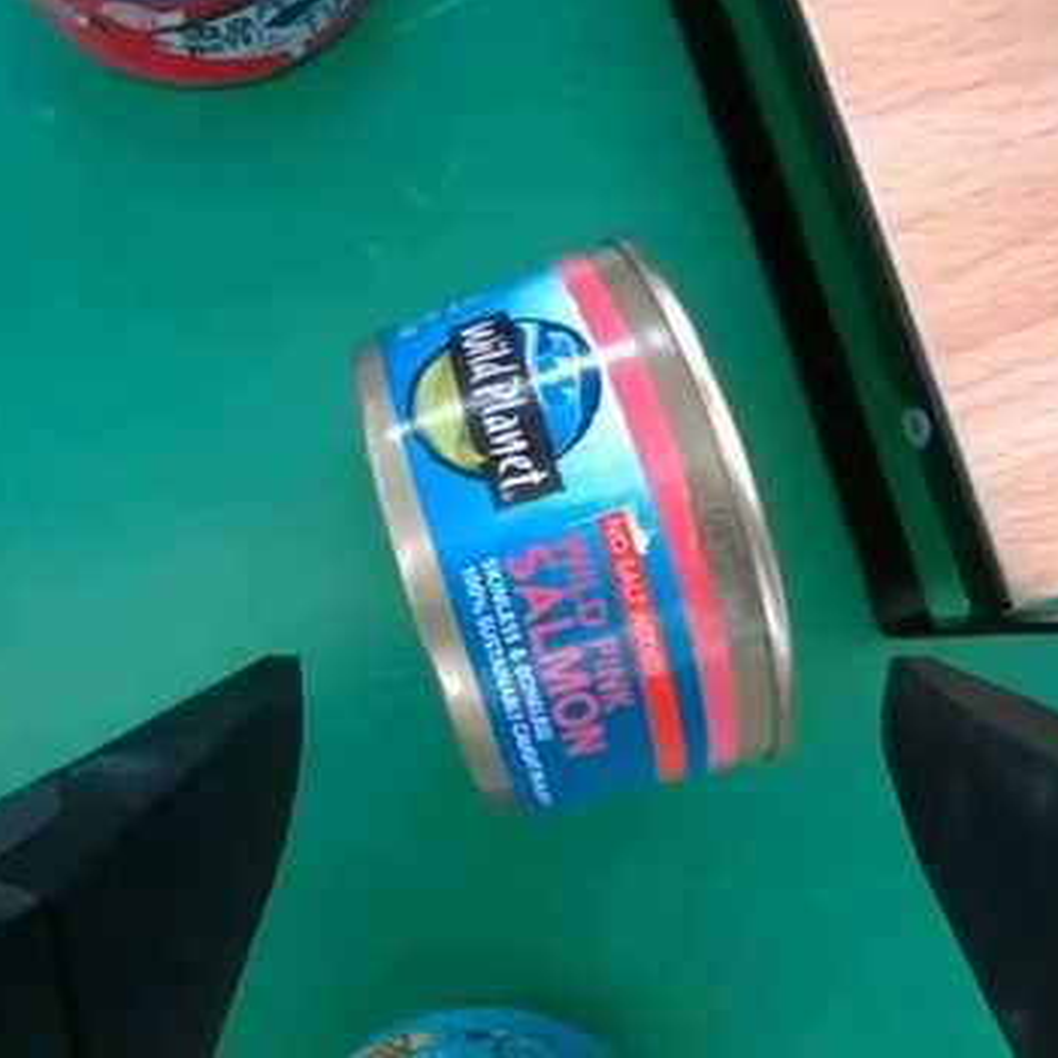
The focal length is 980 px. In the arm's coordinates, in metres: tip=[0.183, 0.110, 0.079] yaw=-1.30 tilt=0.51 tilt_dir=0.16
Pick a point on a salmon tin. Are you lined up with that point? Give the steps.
Salmon tin: pixel (578, 521)
Where the gripper would land: (549, 692)
Gap right in the picture ≈ 0.004 m
Gap up in the picture ≈ 0.021 m
Picture right, in the arm's axes = (cos(yaw), sin(yaw)) = (cos(-1.30), sin(-1.30)) = (0.267, -0.964)
Picture up, in the arm's axes = (-sin(yaw), cos(yaw)) = (0.964, 0.267)
Move = gap right × picture right + gap up × picture up = 0.004 × (0.267, -0.964) + 0.021 × (0.964, 0.267) = (0.021, 0.002) m
Target = tip + move = (0.183, 0.110) + (0.021, 0.002) = (0.204, 0.112) m
Length of the move = √(0.021² + 0.002²) = 0.021 m
Lined up (within 0.02 m)? 0.021 ≥ 0.02, so no
